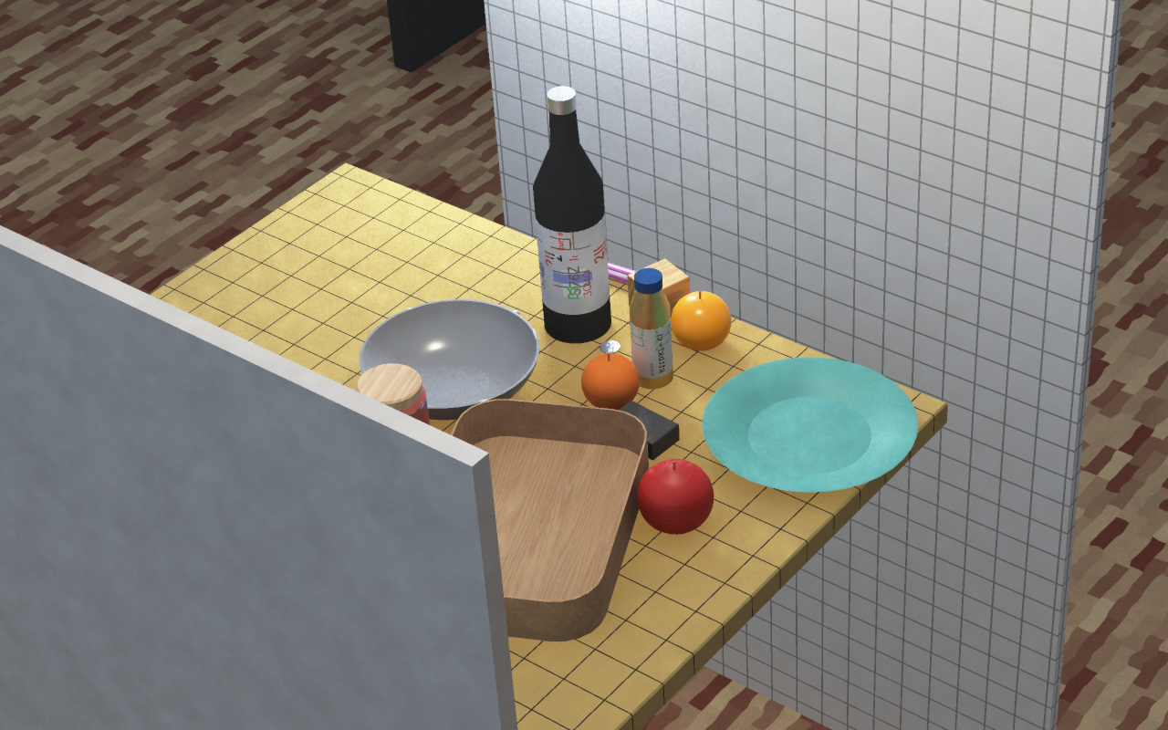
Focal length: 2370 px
- open gripper how much for the bottle at x=571, y=231?
- 0.07 m
- Estimate how far from the lens the bin is.
- 2.42 m
- What's the distance to the coin from the camera position?
- 2.63 m
- If you measured straight from the bin at x=558, y=507 to the coin at x=610, y=347 with a ruler, what would you get?
- 0.28 m
- Depth estimate for the bottle at x=571, y=231, please.
- 2.55 m
